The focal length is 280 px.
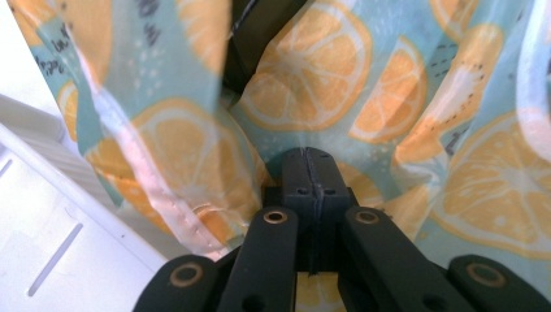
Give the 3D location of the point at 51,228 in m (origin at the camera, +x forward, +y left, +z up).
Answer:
(0.125, 0.101, -0.032)

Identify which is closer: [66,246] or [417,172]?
[417,172]

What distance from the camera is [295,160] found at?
0.094 metres

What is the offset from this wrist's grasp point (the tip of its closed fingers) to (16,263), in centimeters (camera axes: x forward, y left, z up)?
(1.1, 12.5, -4.0)

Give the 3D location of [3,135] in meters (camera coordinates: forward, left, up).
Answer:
(0.096, 0.094, 0.007)

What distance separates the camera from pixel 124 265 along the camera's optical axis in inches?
4.52

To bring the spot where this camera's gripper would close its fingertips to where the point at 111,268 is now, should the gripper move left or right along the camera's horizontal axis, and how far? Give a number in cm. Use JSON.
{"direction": "left", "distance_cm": 7.8}

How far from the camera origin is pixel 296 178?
85 mm

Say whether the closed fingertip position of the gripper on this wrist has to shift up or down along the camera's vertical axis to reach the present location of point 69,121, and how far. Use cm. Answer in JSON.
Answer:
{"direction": "up", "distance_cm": 2.0}

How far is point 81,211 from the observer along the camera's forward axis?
0.124 m

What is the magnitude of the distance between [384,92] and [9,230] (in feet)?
0.562

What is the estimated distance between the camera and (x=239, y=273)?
5.4cm

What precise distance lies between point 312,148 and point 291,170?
0.014m

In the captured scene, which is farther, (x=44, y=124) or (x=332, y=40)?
(x=44, y=124)

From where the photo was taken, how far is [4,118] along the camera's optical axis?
0.364 feet

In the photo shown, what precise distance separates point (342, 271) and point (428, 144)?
1.99 inches

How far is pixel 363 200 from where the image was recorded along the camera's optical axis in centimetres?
9.8

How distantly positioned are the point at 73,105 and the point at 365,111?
99 millimetres

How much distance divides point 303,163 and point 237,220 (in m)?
0.028

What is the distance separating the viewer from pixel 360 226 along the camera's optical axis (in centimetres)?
6.8

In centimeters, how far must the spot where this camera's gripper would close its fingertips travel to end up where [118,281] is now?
8.5

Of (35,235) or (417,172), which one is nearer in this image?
(417,172)

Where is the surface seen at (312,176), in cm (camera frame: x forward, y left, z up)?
(8.6, -1.1, -0.6)

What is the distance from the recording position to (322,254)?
8.1 cm
